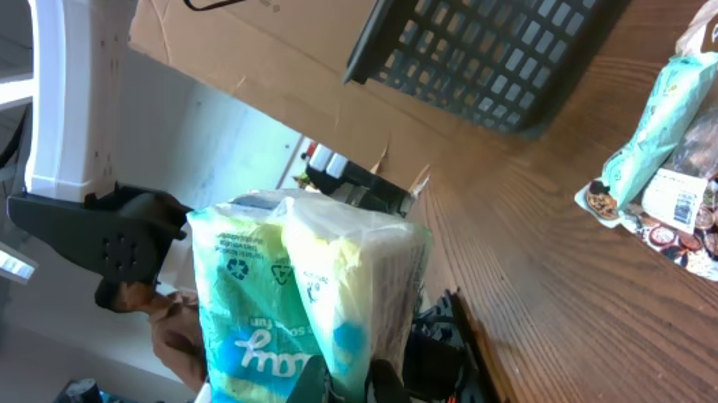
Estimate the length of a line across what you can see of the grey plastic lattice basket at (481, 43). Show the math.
True size ≈ 31.3 cm
Edges: (354, 53), (593, 53)
Size in the image = 593 - 354 = 239 px
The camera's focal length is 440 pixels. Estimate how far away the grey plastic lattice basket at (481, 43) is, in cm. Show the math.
Distance from the camera = focal length · true size / size in the image = 440 · 31.3 / 239 = 57.6 cm
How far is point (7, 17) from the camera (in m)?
2.885
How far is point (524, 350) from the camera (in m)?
0.465
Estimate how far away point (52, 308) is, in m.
4.353
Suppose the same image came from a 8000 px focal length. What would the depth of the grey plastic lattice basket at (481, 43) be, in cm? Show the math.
Distance from the camera = focal length · true size / size in the image = 8000 · 31.3 / 239 = 1047.7 cm
